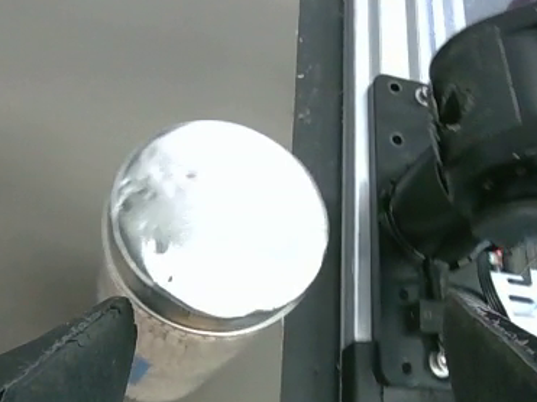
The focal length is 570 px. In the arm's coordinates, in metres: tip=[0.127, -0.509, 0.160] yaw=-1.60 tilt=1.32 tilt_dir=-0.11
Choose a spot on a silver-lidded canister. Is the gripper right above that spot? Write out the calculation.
Silver-lidded canister: at (214, 232)
Where the gripper would land: (283, 311)
Offset right in the picture ≈ -0.021 m
Offset up in the picture ≈ 0.020 m
Picture right, in the arm's axes = (cos(yaw), sin(yaw)) = (cos(-1.60), sin(-1.60)) = (-0.029, -1.000)
Picture up, in the arm's axes = (-sin(yaw), cos(yaw)) = (1.000, -0.029)
Move = offset right × picture right + offset up × picture up = -0.021 × (-0.029, -1.000) + 0.020 × (1.000, -0.029) = (0.021, 0.020) m
New position = tip + move = (0.127, -0.509) + (0.021, 0.020) = (0.148, -0.489) m
Length of the move = √(0.021² + 0.020²) = 0.029 m
Lined up (within 0.02 m)? 0.029 ≥ 0.02, so no
